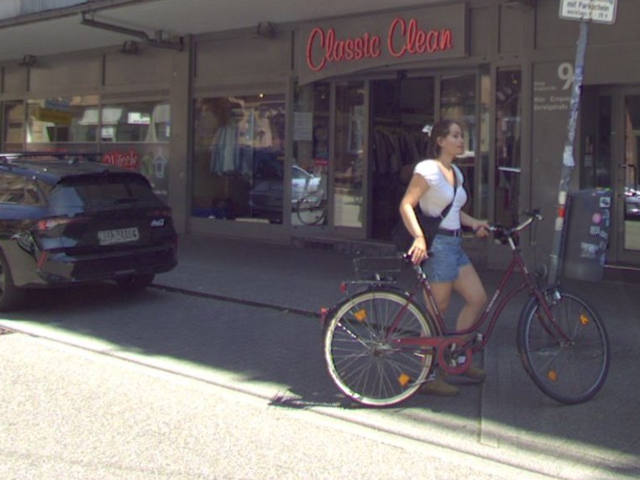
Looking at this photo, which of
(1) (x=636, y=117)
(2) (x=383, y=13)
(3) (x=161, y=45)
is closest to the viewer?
(1) (x=636, y=117)

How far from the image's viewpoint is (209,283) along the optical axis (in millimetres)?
10042

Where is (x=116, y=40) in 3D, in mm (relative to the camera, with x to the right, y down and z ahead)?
(-3653, -3491, 15016)

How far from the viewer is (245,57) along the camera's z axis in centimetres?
1350

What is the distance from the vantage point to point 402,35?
1118 centimetres

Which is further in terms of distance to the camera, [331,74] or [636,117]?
[331,74]

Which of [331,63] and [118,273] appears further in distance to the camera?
[331,63]

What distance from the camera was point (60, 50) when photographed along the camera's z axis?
16.5 metres

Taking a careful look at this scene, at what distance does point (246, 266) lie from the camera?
11307mm

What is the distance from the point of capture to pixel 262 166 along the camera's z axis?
1370 cm

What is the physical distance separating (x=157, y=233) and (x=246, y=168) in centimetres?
538

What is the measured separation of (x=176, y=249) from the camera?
896 cm

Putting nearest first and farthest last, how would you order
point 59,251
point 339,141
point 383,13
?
point 59,251
point 383,13
point 339,141

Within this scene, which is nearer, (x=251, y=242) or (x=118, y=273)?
(x=118, y=273)

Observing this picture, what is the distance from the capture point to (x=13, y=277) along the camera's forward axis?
8.15 meters

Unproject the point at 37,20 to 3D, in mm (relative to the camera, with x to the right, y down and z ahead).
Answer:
(-4665, -3523, 13857)

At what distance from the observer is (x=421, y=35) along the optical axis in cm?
1094

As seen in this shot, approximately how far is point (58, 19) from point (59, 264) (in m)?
6.89

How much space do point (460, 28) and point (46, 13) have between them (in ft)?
28.0

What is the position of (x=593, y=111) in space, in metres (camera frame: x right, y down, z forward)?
(3.14, -1.43, 9.49)

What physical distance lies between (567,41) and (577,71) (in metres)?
0.36

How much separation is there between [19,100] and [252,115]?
7.16 metres

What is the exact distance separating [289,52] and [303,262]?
3.27 metres
